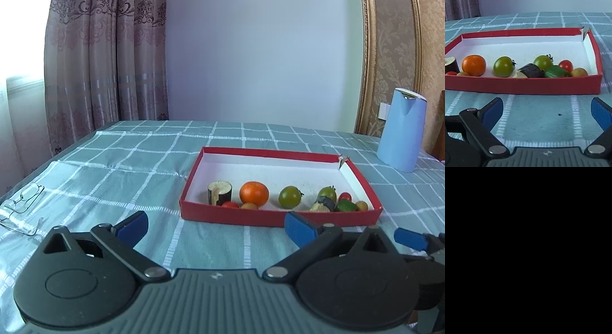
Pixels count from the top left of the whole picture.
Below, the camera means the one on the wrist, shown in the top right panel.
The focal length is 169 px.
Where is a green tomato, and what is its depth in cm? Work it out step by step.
Location: (503, 66)
Edges: (494, 62), (512, 72)
Apparent size = √((512 − 494)² + (72 − 62)²) = 21 px
Actual size ≈ 3.4 cm
Distance from the camera = focal length × actual size / apparent size = 169 × 3.4 / 21 = 27.4 cm
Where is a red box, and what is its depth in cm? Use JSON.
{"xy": [513, 86], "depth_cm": 23.4}
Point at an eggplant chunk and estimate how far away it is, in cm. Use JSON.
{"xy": [449, 64], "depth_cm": 26.4}
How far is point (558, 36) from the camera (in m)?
0.394
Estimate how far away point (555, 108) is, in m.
0.218
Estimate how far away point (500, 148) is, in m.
0.057
